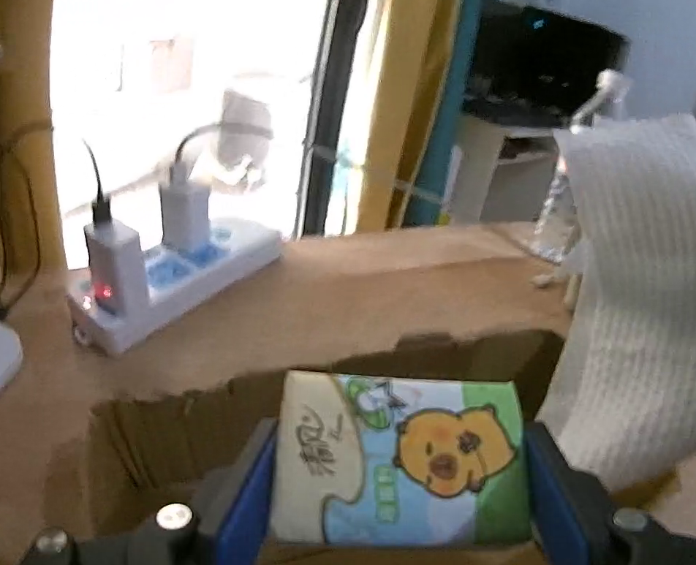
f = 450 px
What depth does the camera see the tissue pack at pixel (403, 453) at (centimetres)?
10.1 centimetres
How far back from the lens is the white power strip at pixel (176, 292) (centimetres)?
31.3 centimetres
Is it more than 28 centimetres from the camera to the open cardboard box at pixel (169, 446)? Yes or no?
no
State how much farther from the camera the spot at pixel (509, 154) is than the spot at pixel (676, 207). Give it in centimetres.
114.9 centimetres
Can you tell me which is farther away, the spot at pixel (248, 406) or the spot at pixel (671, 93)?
the spot at pixel (671, 93)
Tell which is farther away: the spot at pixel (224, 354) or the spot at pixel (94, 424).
the spot at pixel (224, 354)
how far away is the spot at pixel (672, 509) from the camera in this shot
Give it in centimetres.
21.5 centimetres
